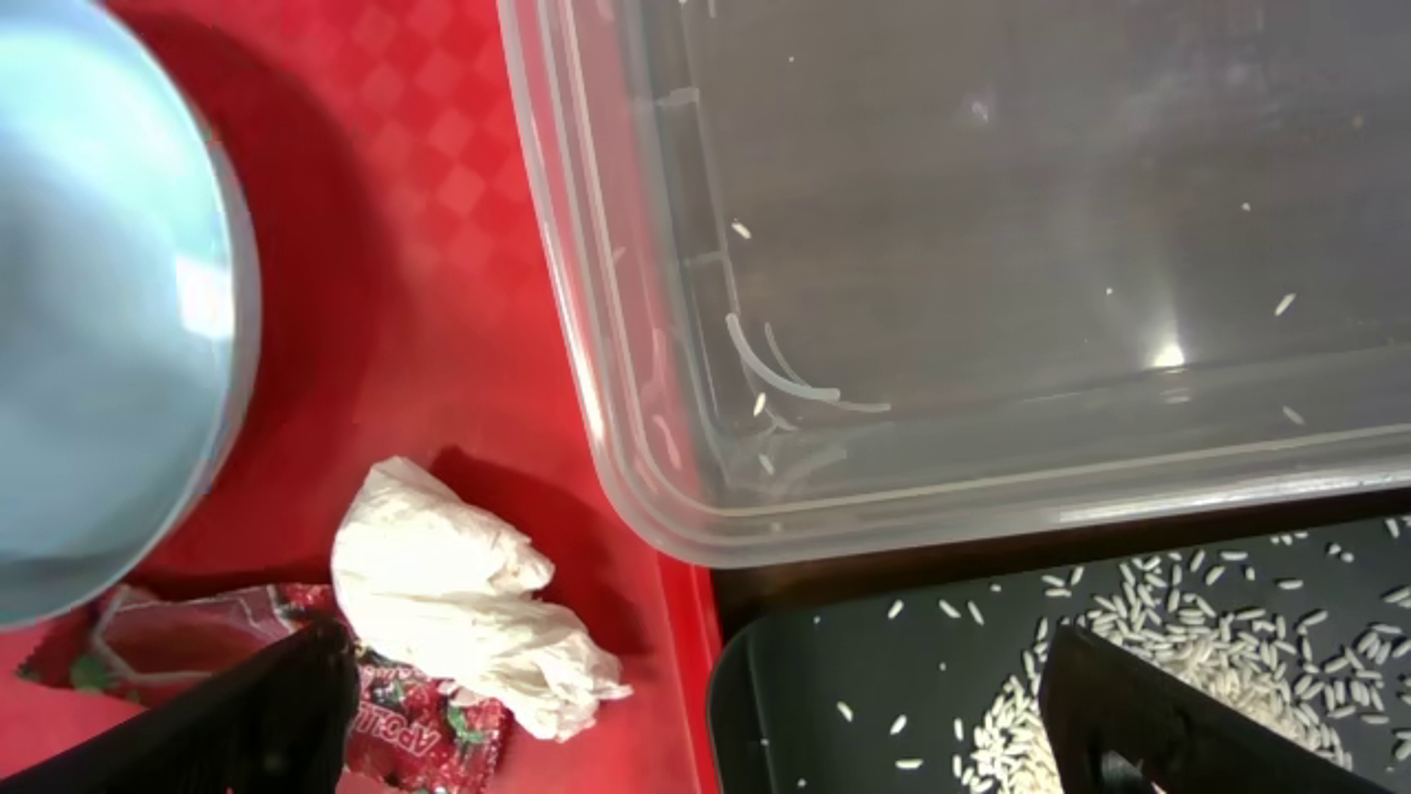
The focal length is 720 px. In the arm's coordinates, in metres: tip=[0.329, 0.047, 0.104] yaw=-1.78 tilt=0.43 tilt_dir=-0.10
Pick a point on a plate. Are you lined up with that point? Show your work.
Plate: pixel (91, 309)
Where the gripper would land: (719, 522)
Gap right in the image ≈ -0.193 m
Gap up in the image ≈ 0.060 m
Image right, in the arm's axes = (cos(yaw), sin(yaw)) = (cos(-1.78), sin(-1.78)) = (-0.208, -0.978)
Image up, in the arm's axes = (-sin(yaw), cos(yaw)) = (0.978, -0.208)
Move = gap right · image right + gap up · image up = -0.193 · (-0.208, -0.978) + 0.060 · (0.978, -0.208) = (0.099, 0.176) m
Target = tip + move = (0.329, 0.047) + (0.099, 0.176) = (0.428, 0.223) m
Distance to move = √(0.099² + 0.176²) = 0.202 m
Lined up (within 0.02 m)? 0.202 ≥ 0.02, so no
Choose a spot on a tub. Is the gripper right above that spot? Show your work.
Tub: pixel (598, 334)
Where the gripper would land: (719, 522)
Gap right in the image ≈ -0.015 m
Gap up in the image ≈ 0.044 m
Image right, in the arm's axes = (cos(yaw), sin(yaw)) = (cos(-1.78), sin(-1.78)) = (-0.208, -0.978)
Image up, in the arm's axes = (-sin(yaw), cos(yaw)) = (0.978, -0.208)
Move = gap right · image right + gap up · image up = -0.015 · (-0.208, -0.978) + 0.044 · (0.978, -0.208) = (0.046, 0.006) m
Target = tip + move = (0.329, 0.047) + (0.046, 0.006) = (0.375, 0.053) m
Distance to move = √(0.046² + 0.006²) = 0.046 m
Lined up (within 0.02 m)? 0.046 ≥ 0.02, so no
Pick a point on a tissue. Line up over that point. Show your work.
Tissue: pixel (453, 587)
Where the gripper would land: (719, 522)
Gap right in the image ≈ -0.067 m
Gap up in the image ≈ -0.014 m
Image right, in the arm's axes = (cos(yaw), sin(yaw)) = (cos(-1.78), sin(-1.78)) = (-0.208, -0.978)
Image up, in the arm's axes = (-sin(yaw), cos(yaw)) = (0.978, -0.208)
Move = gap right · image right + gap up · image up = -0.067 · (-0.208, -0.978) + (-0.014) · (0.978, -0.208) = (0.000, 0.068) m
Target = tip + move = (0.329, 0.047) + (0.000, 0.068) = (0.329, 0.115) m
Distance to move = √(0.000² + 0.068²) = 0.068 m
Already lined up (within 0.02 m)? 0.068 ≥ 0.02, so no
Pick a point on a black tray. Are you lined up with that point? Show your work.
Black tray: pixel (836, 706)
Where the gripper would land: (719, 522)
Gap right in the image ≈ 0.034 m
Gap up in the image ≈ -0.054 m
Image right, in the arm's axes = (cos(yaw), sin(yaw)) = (cos(-1.78), sin(-1.78)) = (-0.208, -0.978)
Image up, in the arm's axes = (-sin(yaw), cos(yaw)) = (0.978, -0.208)
Move = gap right · image right + gap up · image up = 0.034 · (-0.208, -0.978) + (-0.054) · (0.978, -0.208) = (-0.060, -0.022) m
Target = tip + move = (0.329, 0.047) + (-0.060, -0.022) = (0.269, 0.025) m
Distance to move = √((-0.060)² + (-0.022)²) = 0.064 m
Lined up (within 0.02 m)? 0.064 ≥ 0.02, so no
